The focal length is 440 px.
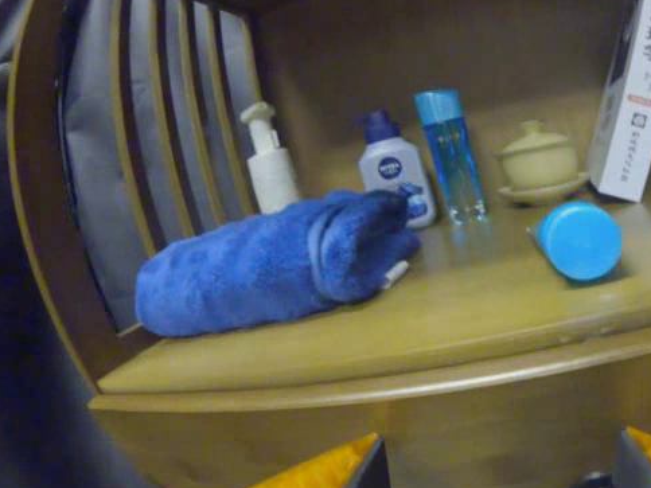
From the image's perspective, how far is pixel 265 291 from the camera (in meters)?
0.229

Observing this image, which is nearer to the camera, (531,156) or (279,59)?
(531,156)

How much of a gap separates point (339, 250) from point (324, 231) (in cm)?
1.9

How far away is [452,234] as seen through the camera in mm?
341

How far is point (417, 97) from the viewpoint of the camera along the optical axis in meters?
0.378

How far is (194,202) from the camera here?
37.7 centimetres

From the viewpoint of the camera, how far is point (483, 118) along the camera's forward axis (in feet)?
1.444

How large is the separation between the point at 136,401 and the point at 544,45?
51.2 cm

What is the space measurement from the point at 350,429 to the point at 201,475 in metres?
0.111

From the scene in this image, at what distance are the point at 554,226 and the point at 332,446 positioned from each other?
0.132 metres

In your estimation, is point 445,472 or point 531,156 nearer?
point 445,472

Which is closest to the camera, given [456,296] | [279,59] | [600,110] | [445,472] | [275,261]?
[445,472]

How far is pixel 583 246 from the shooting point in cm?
14.8

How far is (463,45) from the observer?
1.409 feet

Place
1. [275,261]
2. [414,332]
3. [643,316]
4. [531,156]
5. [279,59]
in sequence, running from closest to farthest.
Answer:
[643,316] → [414,332] → [275,261] → [531,156] → [279,59]

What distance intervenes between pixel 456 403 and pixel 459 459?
0.091ft

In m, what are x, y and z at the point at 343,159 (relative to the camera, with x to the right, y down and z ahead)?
(0.017, -0.112, 0.511)

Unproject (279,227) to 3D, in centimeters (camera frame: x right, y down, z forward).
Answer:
(-2.5, -1.0, 23.6)

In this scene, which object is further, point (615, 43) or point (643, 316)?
point (615, 43)

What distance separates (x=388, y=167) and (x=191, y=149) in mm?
190

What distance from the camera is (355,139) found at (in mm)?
500

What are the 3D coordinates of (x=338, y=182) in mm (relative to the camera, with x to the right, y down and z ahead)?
(12, -83, 521)

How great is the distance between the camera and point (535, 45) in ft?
1.309
